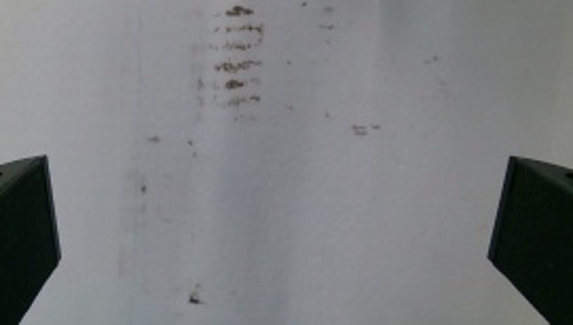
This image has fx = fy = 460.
Estimate how far the surface at (248, 1) lies from the surface at (24, 100) in the physical scene. Answer: Between the surface at (24, 100) and the surface at (248, 1), the distance is 15.8 centimeters.
Could you work out the distance between the surface at (119, 218) and the surface at (343, 112)? Answer: The distance of the surface at (119, 218) from the surface at (343, 112) is about 15.3 centimeters.
Where along the depth axis is the surface at (248, 1), counting from the camera? Answer: The distance between the lens and the surface at (248, 1) is 28.1 centimeters.
At what distance from the camera does the surface at (297, 102) appear? Answer: Relative to the camera, the surface at (297, 102) sits at a depth of 28.1 centimeters.
Camera distance of the surface at (343, 112)? Answer: From where the picture was taken, the surface at (343, 112) is about 28.1 centimeters away.
Tell me how far into the scene the surface at (275, 216) sits, measured from the camera. Answer: Relative to the camera, the surface at (275, 216) sits at a depth of 28.0 centimeters.
